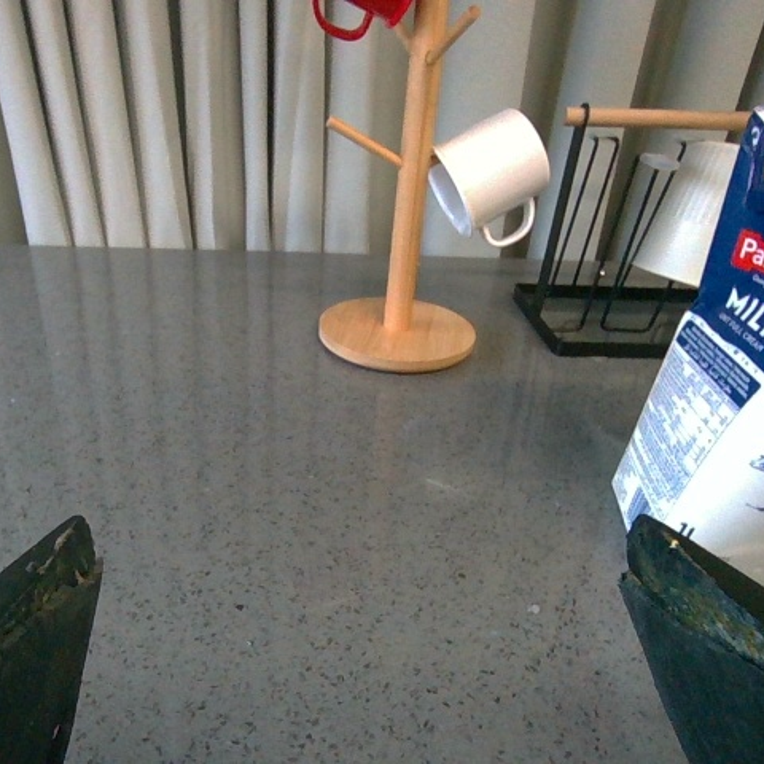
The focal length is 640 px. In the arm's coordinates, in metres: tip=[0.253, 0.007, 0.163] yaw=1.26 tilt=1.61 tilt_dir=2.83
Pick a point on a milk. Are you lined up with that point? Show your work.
Milk: pixel (737, 366)
Spot straight below the gripper: below the picture
Offset right in the picture ≈ 0.176 m
Offset up in the picture ≈ 0.153 m
Picture right, in the arm's axes = (cos(yaw), sin(yaw)) = (cos(1.26), sin(1.26)) = (0.306, 0.952)
Picture up, in the arm's axes = (-sin(yaw), cos(yaw)) = (-0.952, 0.306)
Move = offset right × picture right + offset up × picture up = 0.176 × (0.306, 0.952) + 0.153 × (-0.952, 0.306) = (-0.092, 0.214) m
New position = tip + move = (0.253, 0.007) + (-0.092, 0.214) = (0.161, 0.221) m
Length of the move = √((-0.092)² + 0.214²) = 0.233 m
Lined up (within 0.02 m)? 0.233 ≥ 0.02, so no
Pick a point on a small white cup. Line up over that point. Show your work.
Small white cup: pixel (492, 174)
Spot straight below the gripper: below the picture
Offset right in the picture ≈ 0.127 m
Offset up in the picture ≈ 0.369 m
Picture right, in the arm's axes = (cos(yaw), sin(yaw)) = (cos(1.26), sin(1.26)) = (0.306, 0.952)
Picture up, in the arm's axes = (-sin(yaw), cos(yaw)) = (-0.952, 0.306)
Move = offset right × picture right + offset up × picture up = 0.127 × (0.306, 0.952) + 0.369 × (-0.952, 0.306) = (-0.312, 0.234) m
New position = tip + move = (0.253, 0.007) + (-0.312, 0.234) = (-0.059, 0.241) m
Length of the move = √((-0.312)² + 0.234²) = 0.390 m
Lined up before moving (within 0.02 m)? 0.390 ≥ 0.02, so no
